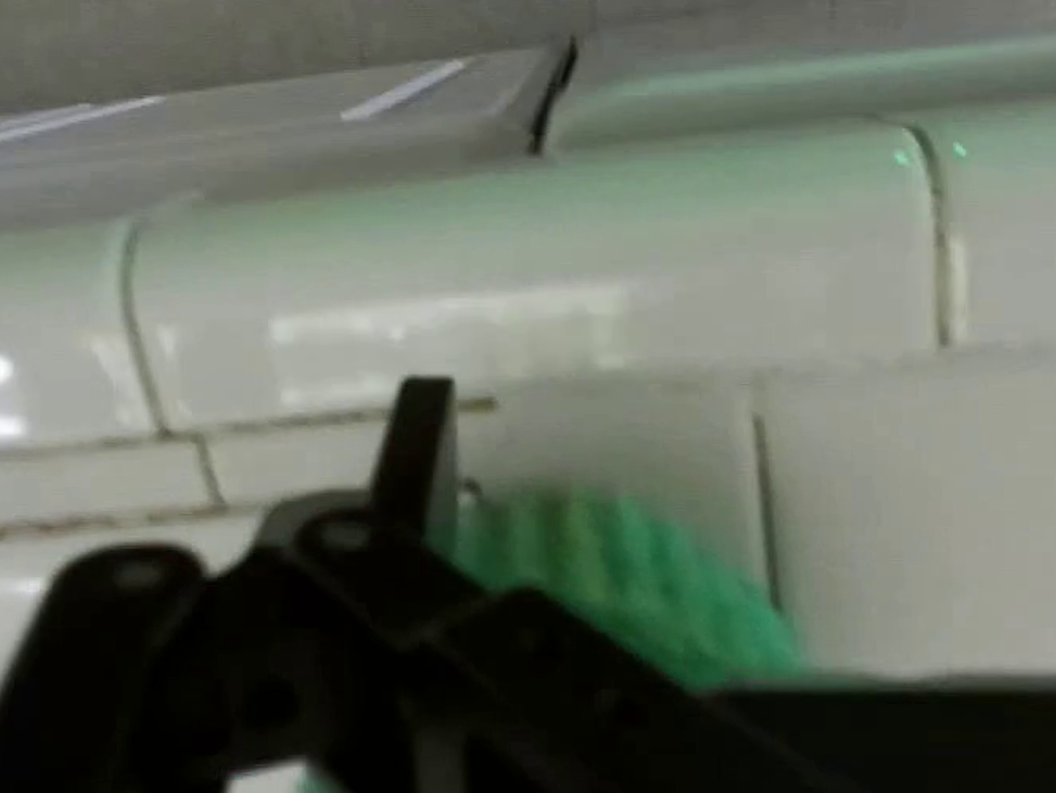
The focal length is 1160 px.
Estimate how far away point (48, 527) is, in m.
0.244
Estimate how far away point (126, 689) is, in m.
0.093
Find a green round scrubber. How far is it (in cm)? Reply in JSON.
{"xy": [579, 544], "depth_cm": 20.9}
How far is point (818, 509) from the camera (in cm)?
23.2
